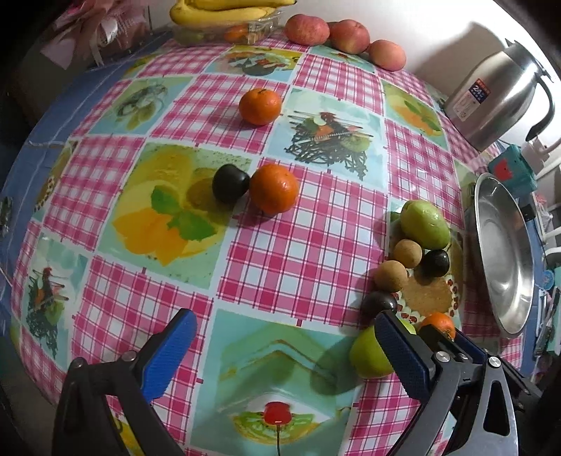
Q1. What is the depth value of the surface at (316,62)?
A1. 9.2 in.

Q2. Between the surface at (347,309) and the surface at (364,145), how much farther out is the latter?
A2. 1.7 in.

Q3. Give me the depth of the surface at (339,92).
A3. 8.6 in.

